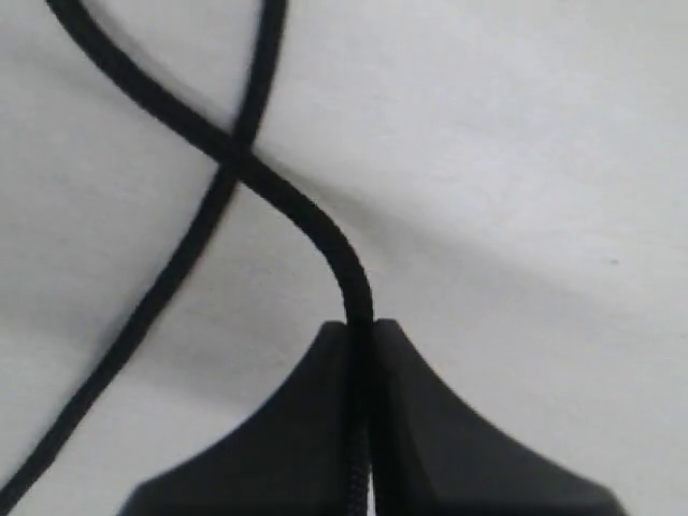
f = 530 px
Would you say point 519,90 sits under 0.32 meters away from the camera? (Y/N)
Y
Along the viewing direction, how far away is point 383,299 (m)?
0.172 meters
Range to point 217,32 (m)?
0.133 meters
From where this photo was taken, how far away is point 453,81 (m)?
0.150 meters
